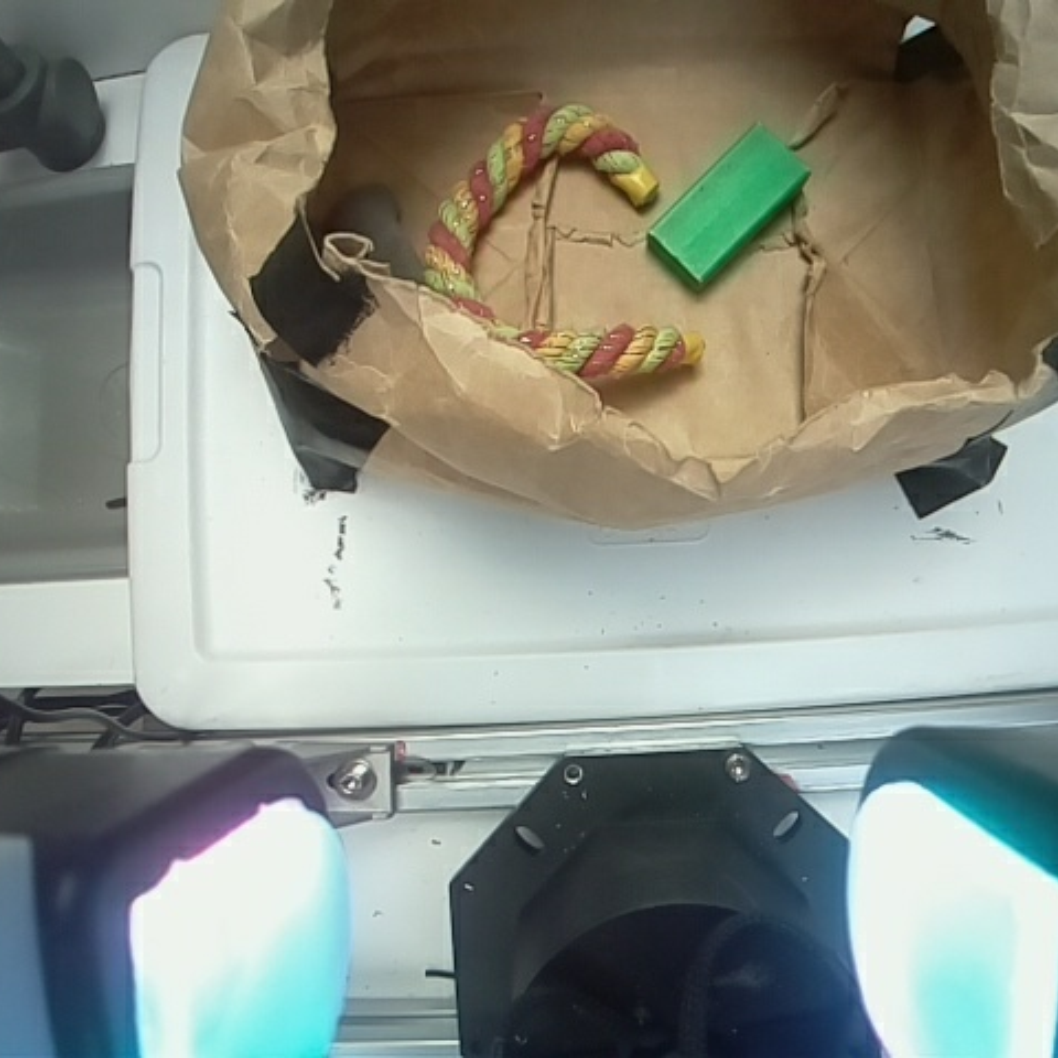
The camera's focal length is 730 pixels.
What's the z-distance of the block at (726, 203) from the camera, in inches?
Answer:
around 10.7 in
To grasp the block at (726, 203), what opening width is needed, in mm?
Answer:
around 30 mm
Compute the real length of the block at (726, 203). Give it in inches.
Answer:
around 2.5 in
